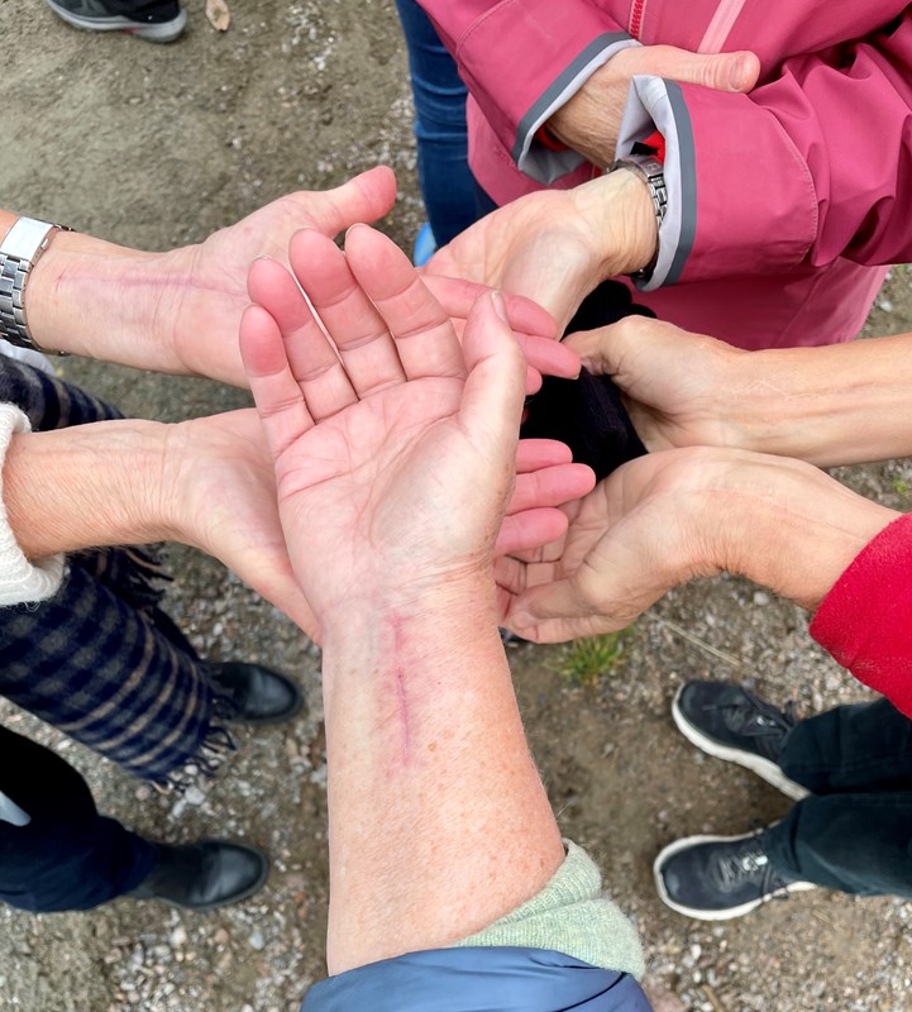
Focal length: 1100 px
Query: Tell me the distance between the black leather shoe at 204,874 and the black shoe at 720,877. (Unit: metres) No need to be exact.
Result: 0.7
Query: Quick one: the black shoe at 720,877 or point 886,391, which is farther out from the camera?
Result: black shoe at 720,877
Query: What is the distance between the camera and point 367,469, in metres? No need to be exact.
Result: 1.0
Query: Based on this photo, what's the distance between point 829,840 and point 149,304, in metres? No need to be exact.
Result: 1.0
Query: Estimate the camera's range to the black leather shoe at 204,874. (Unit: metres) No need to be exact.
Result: 1.4
